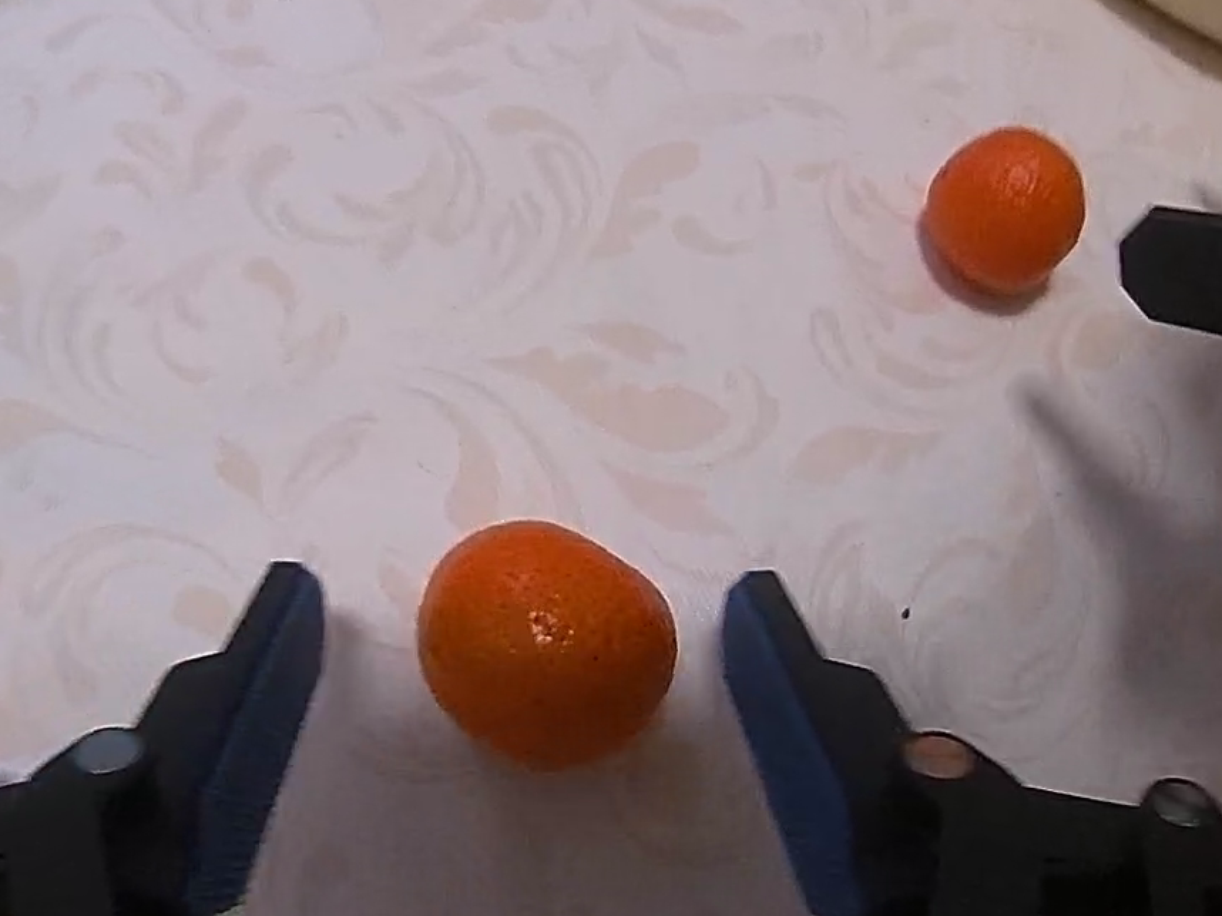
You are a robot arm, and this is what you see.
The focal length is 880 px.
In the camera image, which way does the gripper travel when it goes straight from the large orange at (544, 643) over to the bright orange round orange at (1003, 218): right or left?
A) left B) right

B)

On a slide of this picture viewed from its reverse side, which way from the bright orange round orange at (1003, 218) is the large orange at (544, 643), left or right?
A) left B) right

B)

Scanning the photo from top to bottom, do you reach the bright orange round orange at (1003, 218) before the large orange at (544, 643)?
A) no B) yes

B)

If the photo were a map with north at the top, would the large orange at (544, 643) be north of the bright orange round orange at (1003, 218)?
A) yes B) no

B)

